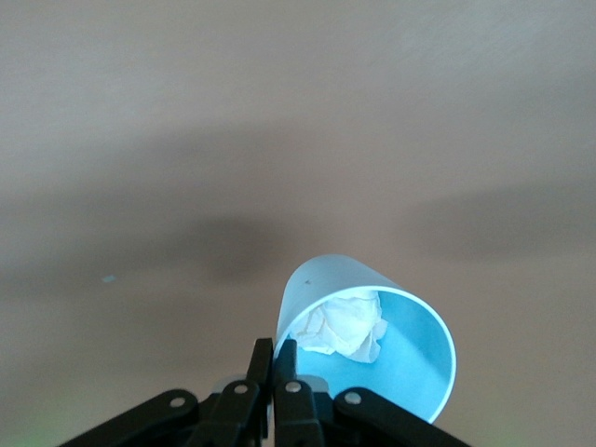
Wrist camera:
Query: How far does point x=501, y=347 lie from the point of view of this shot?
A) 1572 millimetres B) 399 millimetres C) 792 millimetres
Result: B) 399 millimetres
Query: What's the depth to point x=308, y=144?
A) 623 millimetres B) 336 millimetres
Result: B) 336 millimetres
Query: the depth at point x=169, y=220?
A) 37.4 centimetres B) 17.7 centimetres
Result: A) 37.4 centimetres
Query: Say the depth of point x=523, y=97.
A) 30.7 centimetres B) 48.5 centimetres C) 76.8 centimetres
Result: A) 30.7 centimetres
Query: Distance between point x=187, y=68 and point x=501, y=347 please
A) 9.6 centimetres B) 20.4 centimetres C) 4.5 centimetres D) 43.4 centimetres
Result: D) 43.4 centimetres
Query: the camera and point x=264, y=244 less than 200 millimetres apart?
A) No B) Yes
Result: A) No
